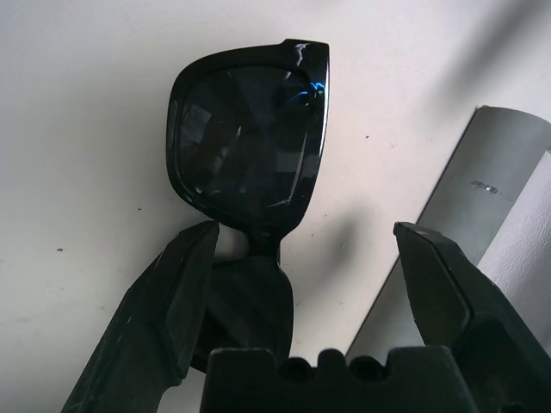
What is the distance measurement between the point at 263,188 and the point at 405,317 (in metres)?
0.103

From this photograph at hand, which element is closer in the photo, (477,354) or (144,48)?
(477,354)

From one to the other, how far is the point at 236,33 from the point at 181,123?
0.034 m

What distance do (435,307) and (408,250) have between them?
2.5 cm

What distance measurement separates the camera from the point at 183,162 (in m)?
0.113

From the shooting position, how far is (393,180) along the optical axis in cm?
15.2

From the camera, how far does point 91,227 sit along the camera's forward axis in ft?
0.383

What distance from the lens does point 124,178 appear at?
11.4 cm

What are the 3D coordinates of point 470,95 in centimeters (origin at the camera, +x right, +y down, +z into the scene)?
(8.8, -4.9, 14.8)

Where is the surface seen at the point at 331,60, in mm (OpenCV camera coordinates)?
(22, -53, 123)

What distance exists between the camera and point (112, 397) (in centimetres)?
6.4

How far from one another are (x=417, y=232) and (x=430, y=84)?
6.9 cm

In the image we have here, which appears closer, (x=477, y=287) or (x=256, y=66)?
(x=477, y=287)

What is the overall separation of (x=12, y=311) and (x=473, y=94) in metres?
0.203

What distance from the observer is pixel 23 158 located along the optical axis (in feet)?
0.336

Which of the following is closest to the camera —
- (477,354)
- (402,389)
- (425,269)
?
(402,389)

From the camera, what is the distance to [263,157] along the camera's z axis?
0.114m

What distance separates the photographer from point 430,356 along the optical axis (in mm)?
61

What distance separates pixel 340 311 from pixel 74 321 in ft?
0.390

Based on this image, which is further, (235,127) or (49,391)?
(49,391)

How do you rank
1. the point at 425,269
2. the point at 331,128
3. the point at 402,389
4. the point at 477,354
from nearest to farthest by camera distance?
the point at 402,389
the point at 477,354
the point at 425,269
the point at 331,128

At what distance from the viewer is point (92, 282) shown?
0.124 m

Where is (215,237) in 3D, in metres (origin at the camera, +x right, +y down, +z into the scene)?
(-0.020, 0.011, 0.121)
